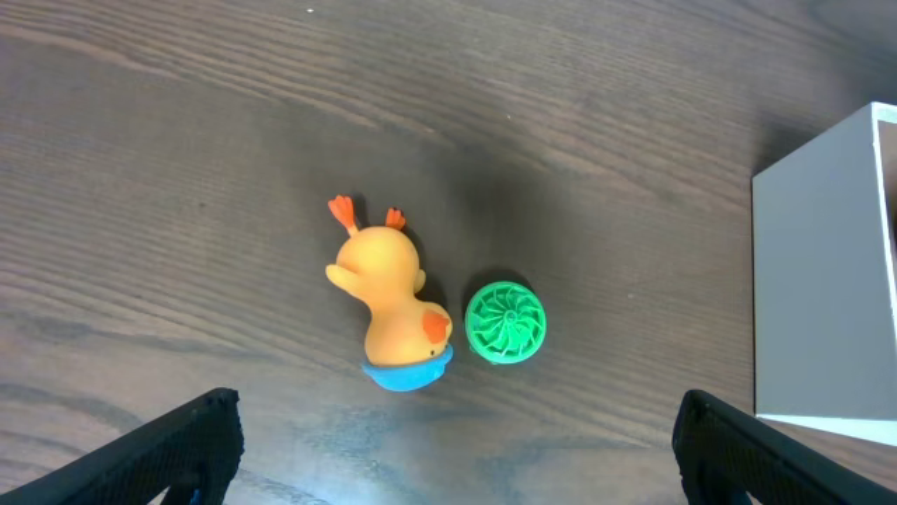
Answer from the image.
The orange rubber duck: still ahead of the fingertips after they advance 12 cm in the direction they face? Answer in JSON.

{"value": true}

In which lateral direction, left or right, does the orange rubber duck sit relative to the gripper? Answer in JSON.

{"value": "left"}

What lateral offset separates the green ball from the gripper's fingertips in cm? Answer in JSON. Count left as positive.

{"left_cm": -3.4}

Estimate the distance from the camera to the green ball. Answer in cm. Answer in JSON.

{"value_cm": 28.1}

